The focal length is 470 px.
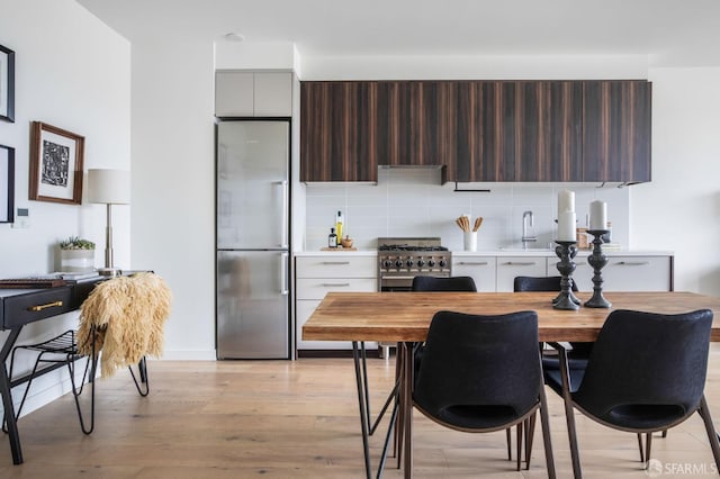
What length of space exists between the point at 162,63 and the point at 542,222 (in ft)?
12.4

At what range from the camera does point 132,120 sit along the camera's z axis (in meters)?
3.98

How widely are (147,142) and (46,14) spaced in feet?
3.97

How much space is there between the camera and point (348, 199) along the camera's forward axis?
4.61 meters

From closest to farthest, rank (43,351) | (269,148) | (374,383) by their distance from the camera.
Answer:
1. (43,351)
2. (374,383)
3. (269,148)

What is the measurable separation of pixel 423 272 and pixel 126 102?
2.90 metres

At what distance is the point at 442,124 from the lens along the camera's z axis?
13.7 feet

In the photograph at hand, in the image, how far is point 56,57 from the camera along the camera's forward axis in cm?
304

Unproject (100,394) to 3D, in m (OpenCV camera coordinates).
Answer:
(-1.74, 1.04, 3.12)

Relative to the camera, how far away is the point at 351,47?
13.6 feet

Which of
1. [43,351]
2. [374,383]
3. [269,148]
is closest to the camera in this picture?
[43,351]

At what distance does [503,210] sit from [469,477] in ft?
9.83

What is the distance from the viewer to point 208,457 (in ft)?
7.41

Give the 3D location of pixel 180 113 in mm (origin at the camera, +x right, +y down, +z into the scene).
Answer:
(-1541, -1087, 3994)

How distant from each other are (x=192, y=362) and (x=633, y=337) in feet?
11.1

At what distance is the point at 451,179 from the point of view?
4172mm

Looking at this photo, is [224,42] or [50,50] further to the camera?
[224,42]

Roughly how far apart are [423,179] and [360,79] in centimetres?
113

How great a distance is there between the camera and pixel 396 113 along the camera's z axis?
13.7 ft

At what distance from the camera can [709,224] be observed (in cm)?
456

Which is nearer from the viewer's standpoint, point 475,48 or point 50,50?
point 50,50

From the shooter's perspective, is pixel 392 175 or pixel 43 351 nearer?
pixel 43 351

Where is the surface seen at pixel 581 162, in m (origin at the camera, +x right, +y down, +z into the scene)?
(1.97, -0.69, 4.14)
